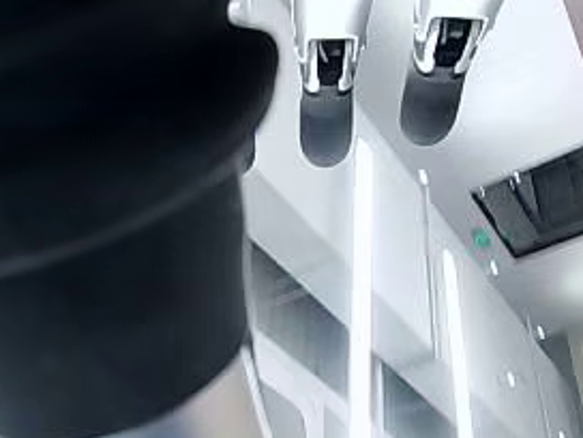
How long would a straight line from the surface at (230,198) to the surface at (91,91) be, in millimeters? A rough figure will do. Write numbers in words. seventeen millimetres
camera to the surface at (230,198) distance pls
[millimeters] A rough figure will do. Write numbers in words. sixty-one millimetres
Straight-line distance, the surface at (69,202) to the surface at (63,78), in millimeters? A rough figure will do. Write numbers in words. nine millimetres
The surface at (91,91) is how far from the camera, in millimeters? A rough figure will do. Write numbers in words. forty-eight millimetres
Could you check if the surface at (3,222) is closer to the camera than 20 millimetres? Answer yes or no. no
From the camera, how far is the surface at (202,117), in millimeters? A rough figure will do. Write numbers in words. fifty-one millimetres
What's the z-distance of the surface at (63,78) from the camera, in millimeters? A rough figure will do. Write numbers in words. forty-seven millimetres
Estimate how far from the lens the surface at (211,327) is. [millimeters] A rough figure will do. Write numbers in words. fifty-seven millimetres
